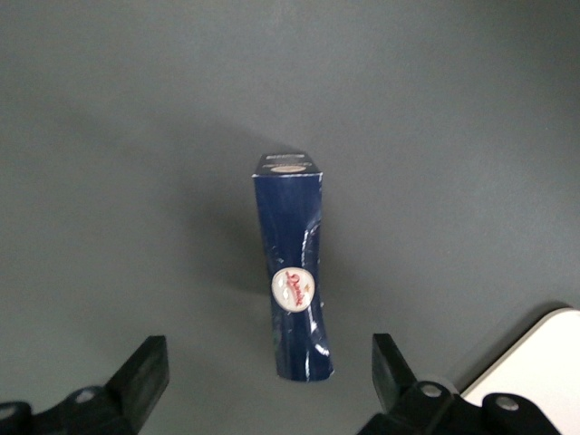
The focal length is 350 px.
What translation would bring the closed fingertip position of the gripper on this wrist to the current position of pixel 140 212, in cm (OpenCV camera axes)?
(-12.1, -6.1, 14.4)

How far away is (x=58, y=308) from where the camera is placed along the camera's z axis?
1.086ft

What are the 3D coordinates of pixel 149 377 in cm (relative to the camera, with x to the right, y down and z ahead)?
(-5.3, 5.8, 13.0)

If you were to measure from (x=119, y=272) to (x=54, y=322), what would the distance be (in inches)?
3.34

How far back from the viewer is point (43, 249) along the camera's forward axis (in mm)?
321

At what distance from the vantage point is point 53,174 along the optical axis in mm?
305

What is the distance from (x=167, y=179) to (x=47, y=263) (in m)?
0.14

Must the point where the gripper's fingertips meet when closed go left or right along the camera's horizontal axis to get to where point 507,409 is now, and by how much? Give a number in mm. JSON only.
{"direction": "right", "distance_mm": 69}

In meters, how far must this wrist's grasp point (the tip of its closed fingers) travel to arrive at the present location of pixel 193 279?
0.17

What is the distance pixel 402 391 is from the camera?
11.0 centimetres

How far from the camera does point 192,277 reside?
0.32 m

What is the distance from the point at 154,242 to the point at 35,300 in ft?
0.44

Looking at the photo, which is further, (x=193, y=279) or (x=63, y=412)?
(x=193, y=279)

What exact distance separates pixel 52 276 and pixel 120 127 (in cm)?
15.7

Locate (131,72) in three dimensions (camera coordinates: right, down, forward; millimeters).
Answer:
(-128, -119, 277)

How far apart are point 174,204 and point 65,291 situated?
0.14m

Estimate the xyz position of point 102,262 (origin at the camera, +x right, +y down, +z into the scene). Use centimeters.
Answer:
(-17.4, 3.7, 32.0)

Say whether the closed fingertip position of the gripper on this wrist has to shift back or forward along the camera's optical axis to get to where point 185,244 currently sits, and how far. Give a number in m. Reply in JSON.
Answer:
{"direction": "forward", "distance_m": 0.149}

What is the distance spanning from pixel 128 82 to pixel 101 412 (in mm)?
260

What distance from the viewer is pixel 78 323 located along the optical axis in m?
0.33

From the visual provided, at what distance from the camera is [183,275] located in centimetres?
32.0

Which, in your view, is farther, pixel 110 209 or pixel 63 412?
pixel 110 209

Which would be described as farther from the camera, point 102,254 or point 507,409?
point 102,254

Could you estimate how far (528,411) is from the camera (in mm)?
91

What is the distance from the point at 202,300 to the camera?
324mm
